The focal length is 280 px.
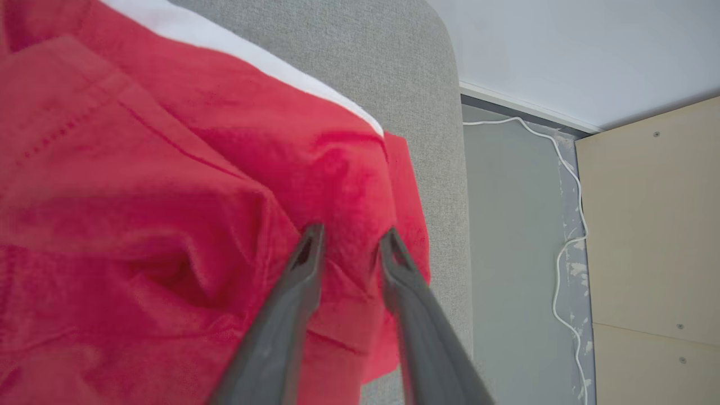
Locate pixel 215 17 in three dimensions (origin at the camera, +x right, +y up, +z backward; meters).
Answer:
(-0.096, 0.124, -0.182)

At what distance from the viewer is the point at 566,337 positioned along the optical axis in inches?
25.34

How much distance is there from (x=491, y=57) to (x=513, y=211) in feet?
1.093

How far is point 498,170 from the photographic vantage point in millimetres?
630

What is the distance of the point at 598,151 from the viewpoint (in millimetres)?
696

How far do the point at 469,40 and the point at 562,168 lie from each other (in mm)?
459

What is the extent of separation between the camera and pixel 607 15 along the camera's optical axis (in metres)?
0.395

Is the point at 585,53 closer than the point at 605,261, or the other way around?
the point at 585,53

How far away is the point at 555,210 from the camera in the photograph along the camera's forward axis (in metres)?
0.670

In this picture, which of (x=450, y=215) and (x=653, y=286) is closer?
(x=450, y=215)

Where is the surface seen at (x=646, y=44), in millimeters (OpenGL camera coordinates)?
(500, 271, -442)

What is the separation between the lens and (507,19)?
0.419 meters

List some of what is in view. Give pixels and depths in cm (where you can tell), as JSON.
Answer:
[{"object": "grey floor", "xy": [506, 253], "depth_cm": 60.2}, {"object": "garment", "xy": [169, 197]}, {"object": "thin white cable", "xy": [581, 238]}, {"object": "pale wooden panel", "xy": [652, 236], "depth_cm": 57.6}]

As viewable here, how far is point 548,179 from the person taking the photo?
67.8cm

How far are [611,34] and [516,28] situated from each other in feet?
0.525

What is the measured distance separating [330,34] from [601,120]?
806 millimetres

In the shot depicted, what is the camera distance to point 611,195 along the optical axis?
0.661 metres

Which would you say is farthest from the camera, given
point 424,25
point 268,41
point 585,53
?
point 585,53
